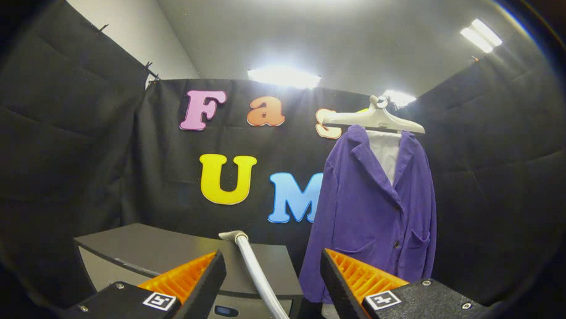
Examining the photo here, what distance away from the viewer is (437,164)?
0.892m

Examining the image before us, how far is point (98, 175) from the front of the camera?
27.07 inches

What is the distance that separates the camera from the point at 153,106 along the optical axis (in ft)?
3.467

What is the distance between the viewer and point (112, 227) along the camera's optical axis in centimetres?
72.0

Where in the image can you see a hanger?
(374, 119)

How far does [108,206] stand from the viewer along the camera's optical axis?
733 mm

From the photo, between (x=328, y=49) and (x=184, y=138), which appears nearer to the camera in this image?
(x=184, y=138)

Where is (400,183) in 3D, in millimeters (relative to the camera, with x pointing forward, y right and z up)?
(538, 360, -79)

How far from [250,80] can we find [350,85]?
2.388m

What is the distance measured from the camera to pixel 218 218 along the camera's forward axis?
3.273 feet

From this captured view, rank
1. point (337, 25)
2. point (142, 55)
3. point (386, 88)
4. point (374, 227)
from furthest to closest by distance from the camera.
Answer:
point (386, 88), point (337, 25), point (142, 55), point (374, 227)

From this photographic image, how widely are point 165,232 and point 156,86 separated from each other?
1.132m

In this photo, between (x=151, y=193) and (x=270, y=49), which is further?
(x=270, y=49)

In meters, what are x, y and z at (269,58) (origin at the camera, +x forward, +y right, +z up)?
(2.523, -0.172, 1.637)

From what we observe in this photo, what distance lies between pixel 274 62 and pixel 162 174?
8.003 feet

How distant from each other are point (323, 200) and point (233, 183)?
2.102ft

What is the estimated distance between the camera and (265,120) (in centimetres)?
122.9

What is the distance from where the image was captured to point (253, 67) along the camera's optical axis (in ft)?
9.086
